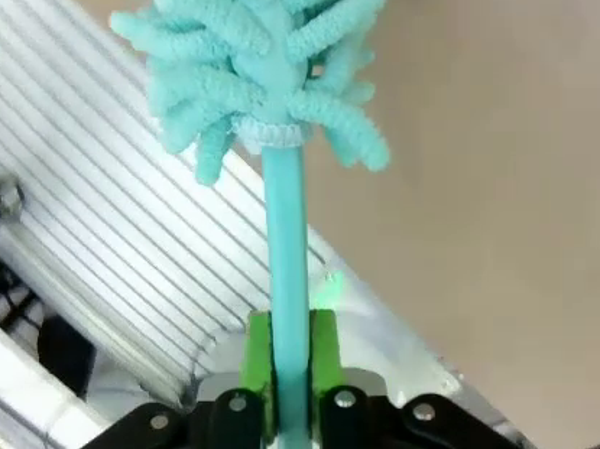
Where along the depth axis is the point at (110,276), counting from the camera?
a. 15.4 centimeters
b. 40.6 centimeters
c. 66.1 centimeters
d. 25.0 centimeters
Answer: c.
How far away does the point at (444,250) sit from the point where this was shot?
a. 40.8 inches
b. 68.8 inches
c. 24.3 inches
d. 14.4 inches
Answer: d.
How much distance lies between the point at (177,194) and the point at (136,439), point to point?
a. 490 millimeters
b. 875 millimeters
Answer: a.
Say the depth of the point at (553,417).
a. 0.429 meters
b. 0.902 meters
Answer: a.
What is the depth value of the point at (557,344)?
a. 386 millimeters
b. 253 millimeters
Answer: a.
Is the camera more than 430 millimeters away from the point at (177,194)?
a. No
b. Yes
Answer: b.
